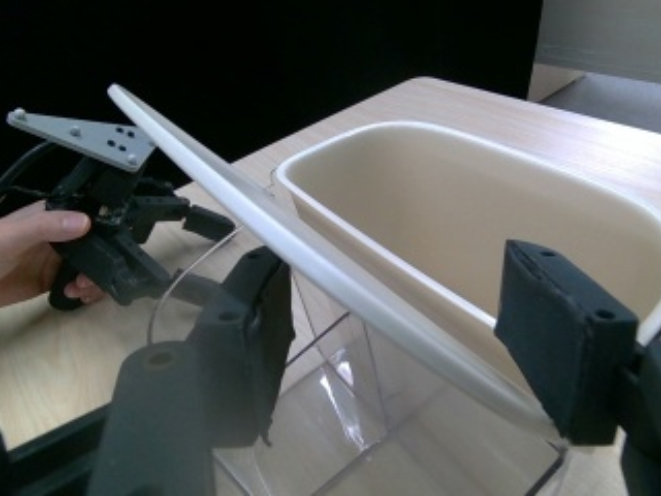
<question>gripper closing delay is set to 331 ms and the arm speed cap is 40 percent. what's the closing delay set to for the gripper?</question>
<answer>the gripper closing delay is set to 331 ms.</answer>
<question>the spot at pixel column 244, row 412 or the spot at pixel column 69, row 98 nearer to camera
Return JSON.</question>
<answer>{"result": "spot at pixel column 244, row 412"}</answer>
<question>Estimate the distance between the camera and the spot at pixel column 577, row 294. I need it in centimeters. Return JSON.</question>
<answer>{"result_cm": 7.6}</answer>
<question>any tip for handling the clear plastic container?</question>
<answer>grip it gently by its walls so the plastic doesn't crack or get scratched.</answer>
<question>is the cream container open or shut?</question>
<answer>open at the top</answer>
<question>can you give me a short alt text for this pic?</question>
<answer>black gripper fingers reach over a table with plastic containers while a hand holds another gripper nearby.</answer>
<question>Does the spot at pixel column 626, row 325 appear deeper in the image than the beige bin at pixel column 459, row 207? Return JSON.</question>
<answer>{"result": false}</answer>
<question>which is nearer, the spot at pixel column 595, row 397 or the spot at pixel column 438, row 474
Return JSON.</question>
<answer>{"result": "spot at pixel column 595, row 397"}</answer>
